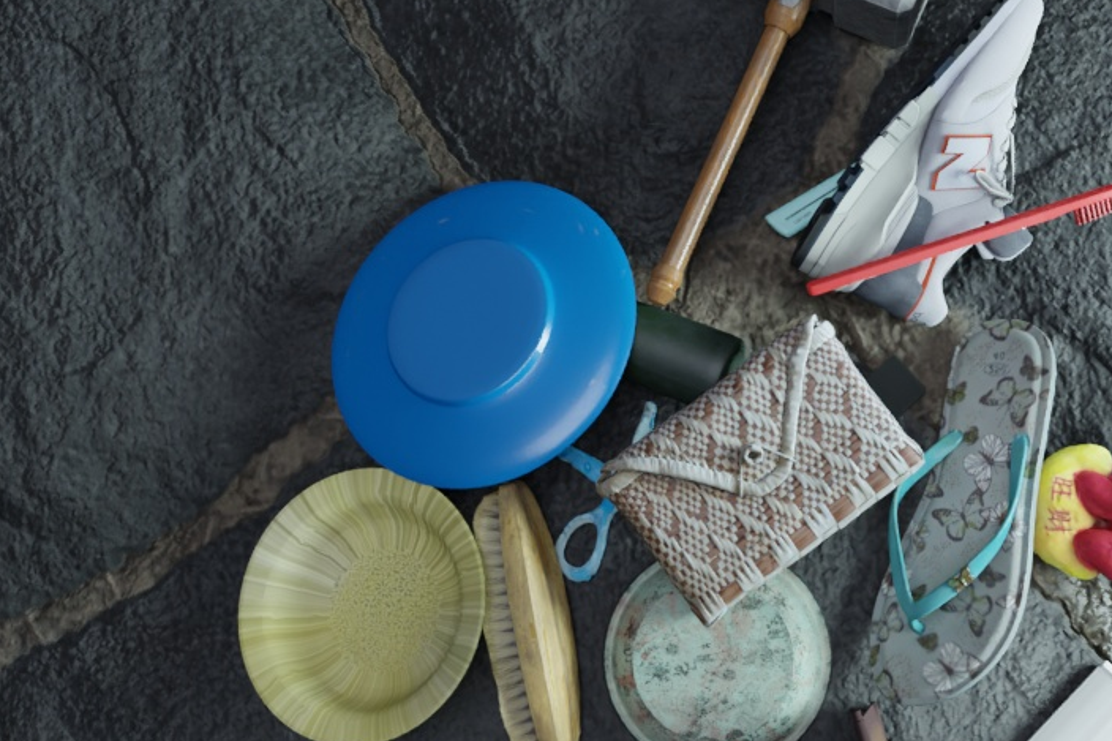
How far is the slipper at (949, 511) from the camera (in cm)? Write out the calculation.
Edge pixels: (1036, 326), (917, 704)
True size parallel to the image plane ≈ 25.9 cm
Apparent size = √((1036 - 917)² + (704 - 326)²) = 396 px
Focal length ≈ 1450 px
Depth = focal length · true size / apparent size = 1450 · 25.9 / 396 = 94.8 cm
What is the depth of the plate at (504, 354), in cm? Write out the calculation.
Edge pixels: (484, 183), (484, 487)
True size parallel to the image plane ≈ 20.5 cm
Apparent size = 487 - 183 = 304 px
Depth = focal length · true size / apparent size = 1450 · 20.5 / 304 = 97.8 cm
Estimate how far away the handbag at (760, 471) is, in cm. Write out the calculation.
Edge pixels: (650, 550), (872, 386)
True size parallel to the image plane ≈ 17.7 cm
Apparent size = √((872 - 650)² + (550 - 386)²) = 276 px
Depth = focal length · true size / apparent size = 1450 · 17.7 / 276 = 93.0 cm
